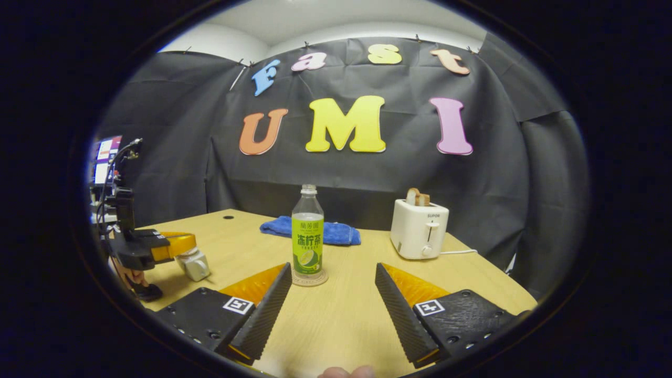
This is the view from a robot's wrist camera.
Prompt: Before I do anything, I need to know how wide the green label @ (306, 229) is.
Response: about 0.050m

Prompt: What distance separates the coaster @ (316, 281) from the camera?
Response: about 0.285m

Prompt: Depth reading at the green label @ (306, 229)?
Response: about 0.273m

